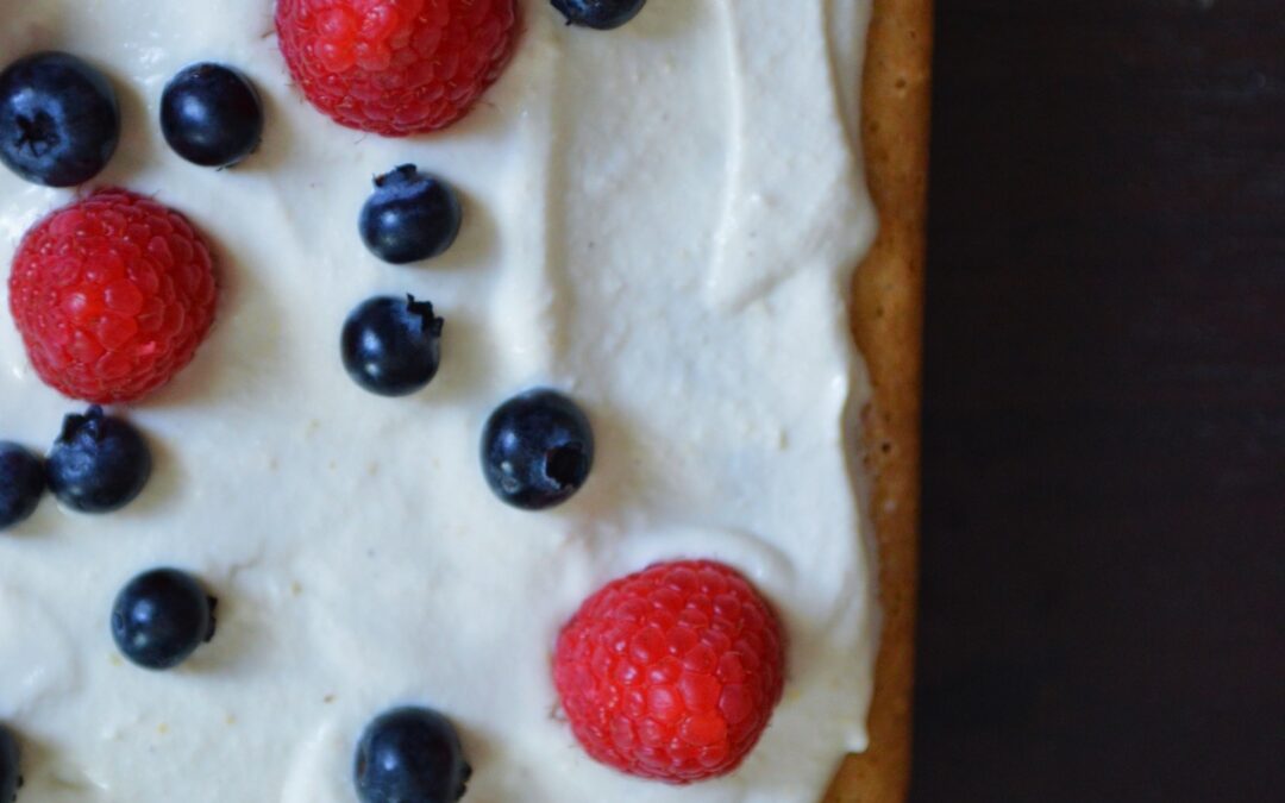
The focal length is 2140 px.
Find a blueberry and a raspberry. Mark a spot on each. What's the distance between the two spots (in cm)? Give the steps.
Blueberry: at (537, 450), depth: about 21.1 cm
Raspberry: at (672, 671), depth: about 20.4 cm
Offset across the image: about 2.5 cm
Depth offset = 21.1 - 20.4 = 0.7 cm
Total distance = sqrt(offset across the image^2 + depth offset^2) = sqrt(2.5^2 + 0.7^2) = 2.6 cm
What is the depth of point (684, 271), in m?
0.218
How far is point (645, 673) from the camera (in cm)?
20.5
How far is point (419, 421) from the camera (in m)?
0.217
